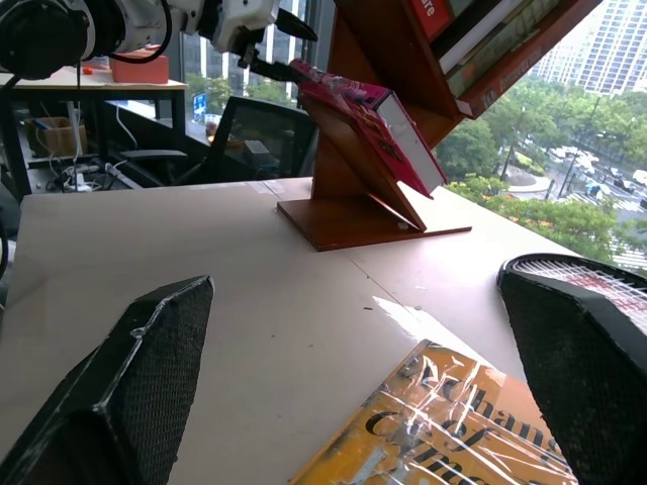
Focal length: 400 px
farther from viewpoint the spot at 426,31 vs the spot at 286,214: the spot at 286,214
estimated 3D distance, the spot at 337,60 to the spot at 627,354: 53 cm
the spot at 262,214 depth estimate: 59 cm
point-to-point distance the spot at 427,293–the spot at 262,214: 26 cm
